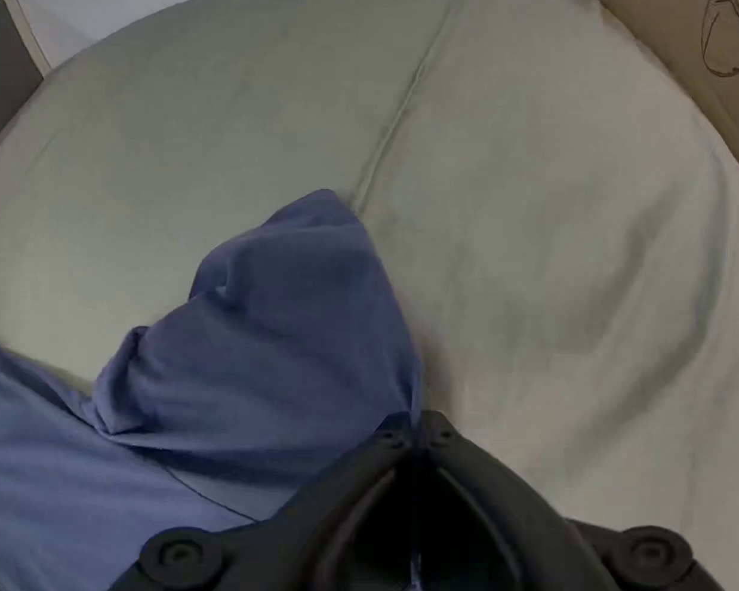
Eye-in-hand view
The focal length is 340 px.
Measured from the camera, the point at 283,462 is 13cm away.
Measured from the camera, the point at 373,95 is 24cm away.
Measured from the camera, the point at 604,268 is 16cm away.
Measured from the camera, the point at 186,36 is 37cm away.
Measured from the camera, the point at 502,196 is 18cm away.
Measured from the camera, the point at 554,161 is 19cm away.
